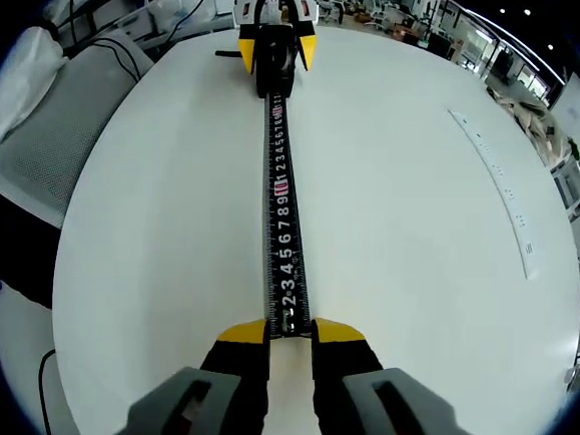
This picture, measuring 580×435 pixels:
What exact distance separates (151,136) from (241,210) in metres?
0.163

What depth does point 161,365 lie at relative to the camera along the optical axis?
0.346 ft

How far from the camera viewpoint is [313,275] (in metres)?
0.141

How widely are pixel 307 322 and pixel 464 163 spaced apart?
0.268 meters

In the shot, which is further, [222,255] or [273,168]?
[273,168]

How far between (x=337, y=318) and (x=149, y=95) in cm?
39.5

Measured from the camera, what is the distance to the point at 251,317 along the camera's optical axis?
0.127 meters

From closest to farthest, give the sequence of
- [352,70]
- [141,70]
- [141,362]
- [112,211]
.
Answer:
[141,362] < [112,211] < [352,70] < [141,70]

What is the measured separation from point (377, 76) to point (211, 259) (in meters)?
0.360

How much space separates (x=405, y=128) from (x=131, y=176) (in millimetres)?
317

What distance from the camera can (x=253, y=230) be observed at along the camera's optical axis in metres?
0.154

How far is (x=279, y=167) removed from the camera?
16.6 cm

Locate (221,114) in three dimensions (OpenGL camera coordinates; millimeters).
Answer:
(-78, 117, -213)

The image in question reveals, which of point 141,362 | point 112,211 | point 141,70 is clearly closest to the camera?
point 141,362

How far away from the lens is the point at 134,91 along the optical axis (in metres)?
0.266

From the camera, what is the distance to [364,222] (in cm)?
15.9

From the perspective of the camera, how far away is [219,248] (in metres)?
0.147

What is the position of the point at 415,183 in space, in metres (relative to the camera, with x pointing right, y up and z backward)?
(0.121, 0.033, -0.178)

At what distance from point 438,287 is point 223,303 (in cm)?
16.7

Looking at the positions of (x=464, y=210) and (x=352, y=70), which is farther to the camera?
(x=352, y=70)

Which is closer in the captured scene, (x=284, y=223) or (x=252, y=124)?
(x=284, y=223)

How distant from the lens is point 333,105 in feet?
0.734

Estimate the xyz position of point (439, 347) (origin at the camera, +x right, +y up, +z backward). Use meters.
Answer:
(0.119, -0.103, -0.114)
